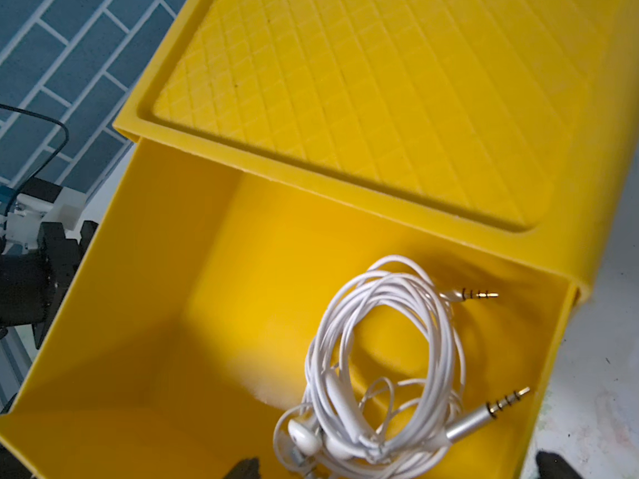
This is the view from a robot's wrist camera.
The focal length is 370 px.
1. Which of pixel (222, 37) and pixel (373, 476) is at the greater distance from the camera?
The more distant is pixel (222, 37).
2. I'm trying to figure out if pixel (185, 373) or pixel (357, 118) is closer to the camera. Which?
That's pixel (357, 118).
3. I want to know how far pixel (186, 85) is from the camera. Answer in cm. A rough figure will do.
It's 17 cm away.
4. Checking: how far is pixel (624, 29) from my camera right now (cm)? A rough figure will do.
It's about 9 cm away.
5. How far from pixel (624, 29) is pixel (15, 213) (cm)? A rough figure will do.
About 40 cm apart.
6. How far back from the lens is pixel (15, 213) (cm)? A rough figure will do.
Roughly 34 cm.
